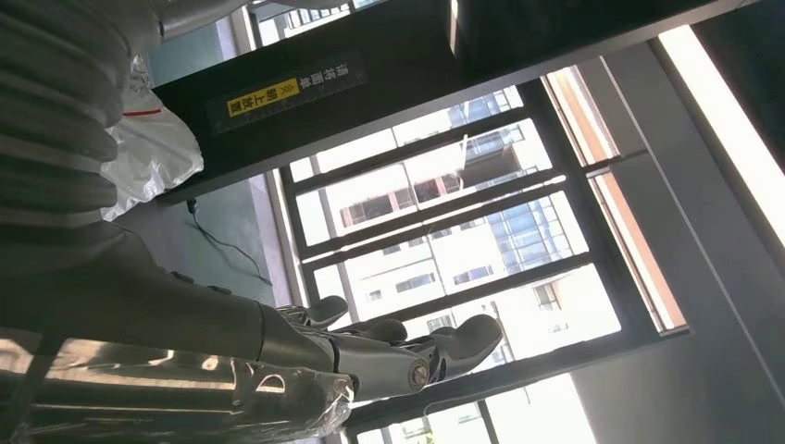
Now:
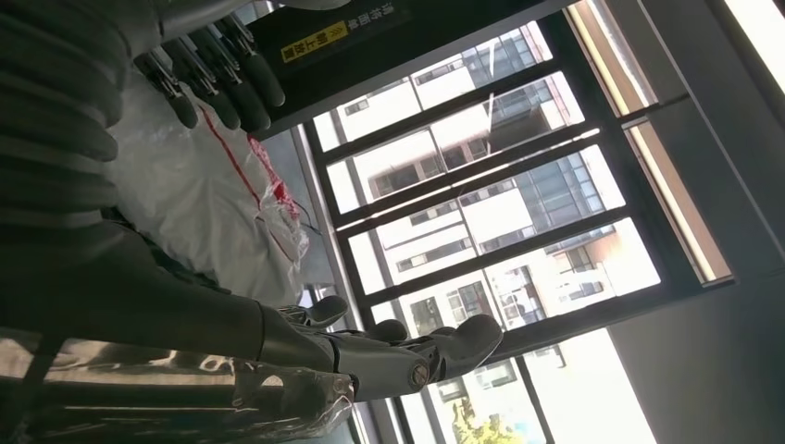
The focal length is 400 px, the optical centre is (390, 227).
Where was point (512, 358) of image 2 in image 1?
[476, 401]
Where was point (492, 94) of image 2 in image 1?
[466, 136]
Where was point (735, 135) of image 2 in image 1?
[690, 190]
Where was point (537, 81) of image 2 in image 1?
[509, 125]
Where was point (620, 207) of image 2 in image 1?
[584, 253]
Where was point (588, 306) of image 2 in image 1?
[556, 350]
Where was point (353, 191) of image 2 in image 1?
[324, 222]
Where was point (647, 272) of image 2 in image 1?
[608, 320]
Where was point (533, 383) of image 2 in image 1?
[496, 428]
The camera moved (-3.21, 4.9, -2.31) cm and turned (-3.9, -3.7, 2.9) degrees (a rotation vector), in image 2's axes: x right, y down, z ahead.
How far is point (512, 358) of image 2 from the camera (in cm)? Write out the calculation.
In image 1: (476, 401)
Lens distortion: small
Corrected for the turn = (476, 401) rotated by (3.9, 3.7, -2.9) degrees = (509, 367)
Shift in y = 367 - 358 = 9 px, too small to triangulate
Depth ≈ 251.4 cm
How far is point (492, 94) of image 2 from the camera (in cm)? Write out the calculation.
In image 1: (466, 136)
Lens distortion: small
Corrected for the turn = (466, 136) rotated by (3.9, 3.7, -2.9) degrees = (489, 101)
Shift in y = 101 - 94 = 7 px, too small to triangulate
Depth ≈ 268.9 cm
